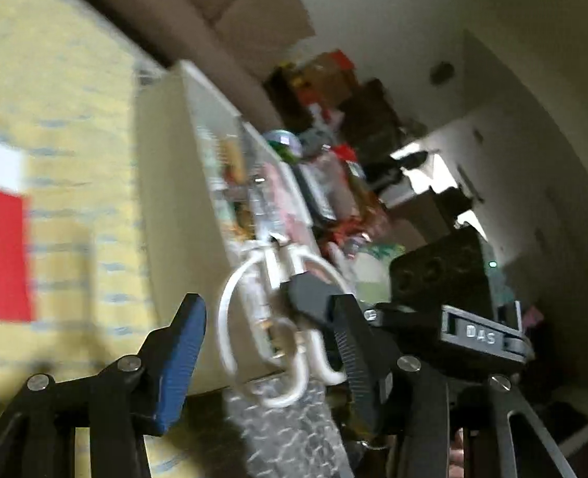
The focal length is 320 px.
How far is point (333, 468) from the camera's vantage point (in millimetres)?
432

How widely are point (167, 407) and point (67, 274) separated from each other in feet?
0.61

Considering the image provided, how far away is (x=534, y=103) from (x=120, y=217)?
3111 millimetres

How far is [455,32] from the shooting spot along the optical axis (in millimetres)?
2233

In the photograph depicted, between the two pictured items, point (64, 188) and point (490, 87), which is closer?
point (64, 188)

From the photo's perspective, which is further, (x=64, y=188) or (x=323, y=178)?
(x=323, y=178)

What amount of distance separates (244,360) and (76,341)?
0.403 feet

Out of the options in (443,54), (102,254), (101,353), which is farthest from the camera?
(443,54)

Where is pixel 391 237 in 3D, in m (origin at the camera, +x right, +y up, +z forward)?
(0.593, 0.004, 1.904)

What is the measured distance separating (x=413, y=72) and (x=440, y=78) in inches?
17.14

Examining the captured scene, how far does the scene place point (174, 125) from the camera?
320mm

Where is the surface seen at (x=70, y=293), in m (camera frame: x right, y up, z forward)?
(-0.159, -0.042, 0.189)

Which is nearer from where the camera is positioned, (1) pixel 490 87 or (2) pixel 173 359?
(2) pixel 173 359

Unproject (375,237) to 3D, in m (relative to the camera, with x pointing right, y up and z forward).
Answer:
(0.233, 0.004, 0.899)

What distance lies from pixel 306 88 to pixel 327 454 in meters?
2.15

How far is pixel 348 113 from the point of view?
253.3 cm

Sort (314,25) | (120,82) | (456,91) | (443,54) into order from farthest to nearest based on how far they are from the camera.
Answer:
1. (456,91)
2. (443,54)
3. (314,25)
4. (120,82)

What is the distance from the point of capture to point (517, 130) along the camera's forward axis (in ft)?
8.21

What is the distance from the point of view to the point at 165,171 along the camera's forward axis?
0.30m

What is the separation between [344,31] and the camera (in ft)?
6.44

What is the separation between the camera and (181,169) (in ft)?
0.96

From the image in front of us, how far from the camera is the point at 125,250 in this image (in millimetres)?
267
